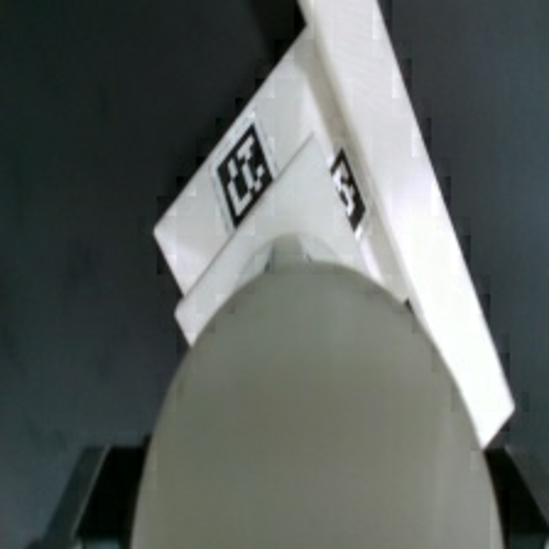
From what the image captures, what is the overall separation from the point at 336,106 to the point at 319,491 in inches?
4.78

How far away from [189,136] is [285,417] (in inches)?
5.18

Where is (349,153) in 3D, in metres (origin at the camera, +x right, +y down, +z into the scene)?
(0.031, -0.029, 0.168)

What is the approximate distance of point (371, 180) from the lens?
0.156m

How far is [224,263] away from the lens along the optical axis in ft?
0.407

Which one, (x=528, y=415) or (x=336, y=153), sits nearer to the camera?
(x=336, y=153)

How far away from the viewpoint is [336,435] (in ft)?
0.204

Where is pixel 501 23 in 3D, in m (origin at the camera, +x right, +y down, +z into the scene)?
(0.101, -0.063, 0.176)

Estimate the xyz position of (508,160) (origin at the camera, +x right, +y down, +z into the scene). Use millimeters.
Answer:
(110, -30, 186)

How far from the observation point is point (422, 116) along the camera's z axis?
0.181m

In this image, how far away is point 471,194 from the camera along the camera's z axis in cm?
18.8

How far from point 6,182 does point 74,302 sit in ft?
0.140

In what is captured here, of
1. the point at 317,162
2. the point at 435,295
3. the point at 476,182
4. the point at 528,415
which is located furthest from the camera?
the point at 528,415

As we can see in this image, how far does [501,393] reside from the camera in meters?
0.171

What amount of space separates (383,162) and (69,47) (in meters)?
0.138

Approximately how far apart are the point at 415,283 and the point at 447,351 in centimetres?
2.3

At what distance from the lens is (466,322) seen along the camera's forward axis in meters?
0.165

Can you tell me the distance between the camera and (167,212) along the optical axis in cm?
17.5

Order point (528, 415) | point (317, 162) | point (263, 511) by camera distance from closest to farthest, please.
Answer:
point (263, 511) → point (317, 162) → point (528, 415)

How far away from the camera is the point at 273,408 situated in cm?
6.4

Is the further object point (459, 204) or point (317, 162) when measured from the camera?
point (459, 204)

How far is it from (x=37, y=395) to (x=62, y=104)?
84mm

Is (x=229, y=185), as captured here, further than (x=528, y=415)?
No
